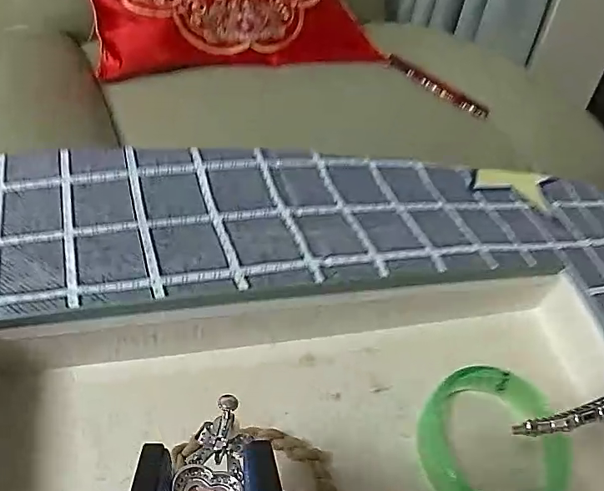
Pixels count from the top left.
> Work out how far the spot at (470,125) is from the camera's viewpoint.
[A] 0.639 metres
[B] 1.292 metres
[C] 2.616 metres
[A] 0.639 metres
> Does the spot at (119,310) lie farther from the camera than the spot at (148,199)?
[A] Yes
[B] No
[B] No
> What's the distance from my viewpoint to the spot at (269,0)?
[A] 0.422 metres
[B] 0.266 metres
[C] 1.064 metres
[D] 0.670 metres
[D] 0.670 metres
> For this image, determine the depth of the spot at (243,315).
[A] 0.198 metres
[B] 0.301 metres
[A] 0.198 metres
